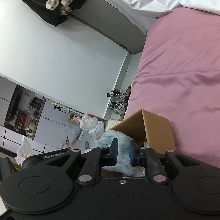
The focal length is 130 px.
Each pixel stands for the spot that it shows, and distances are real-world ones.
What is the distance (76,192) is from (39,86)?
122.3 centimetres

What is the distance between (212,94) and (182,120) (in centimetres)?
8.2

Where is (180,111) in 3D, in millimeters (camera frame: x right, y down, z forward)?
(145, 2, 230)

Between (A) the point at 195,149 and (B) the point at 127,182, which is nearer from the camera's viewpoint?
(B) the point at 127,182

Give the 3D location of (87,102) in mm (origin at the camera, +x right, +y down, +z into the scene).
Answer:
(-229, -74, 1299)

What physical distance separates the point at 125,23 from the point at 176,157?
1326mm

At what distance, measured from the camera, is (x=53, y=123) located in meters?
2.210

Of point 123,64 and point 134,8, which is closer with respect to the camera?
point 134,8

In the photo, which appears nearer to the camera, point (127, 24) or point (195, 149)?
point (195, 149)

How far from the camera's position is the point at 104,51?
1347 millimetres

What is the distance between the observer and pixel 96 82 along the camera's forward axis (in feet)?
4.352

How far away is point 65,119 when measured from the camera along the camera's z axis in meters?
2.301

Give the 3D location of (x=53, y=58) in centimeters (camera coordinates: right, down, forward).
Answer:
(-57.1, -50.1, 108.5)

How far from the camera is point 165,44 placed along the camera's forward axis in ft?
1.101

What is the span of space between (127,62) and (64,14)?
950 mm

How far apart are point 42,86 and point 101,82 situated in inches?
24.86

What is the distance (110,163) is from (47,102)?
7.727 feet

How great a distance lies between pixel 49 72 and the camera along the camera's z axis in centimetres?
108.4

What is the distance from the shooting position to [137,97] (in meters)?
0.371

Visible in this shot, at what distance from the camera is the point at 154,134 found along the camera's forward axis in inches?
7.14

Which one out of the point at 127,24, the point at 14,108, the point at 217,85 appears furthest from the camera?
the point at 14,108

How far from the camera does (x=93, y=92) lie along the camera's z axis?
4.327ft

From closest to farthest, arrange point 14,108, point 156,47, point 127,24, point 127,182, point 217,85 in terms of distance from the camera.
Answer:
1. point 127,182
2. point 217,85
3. point 156,47
4. point 127,24
5. point 14,108
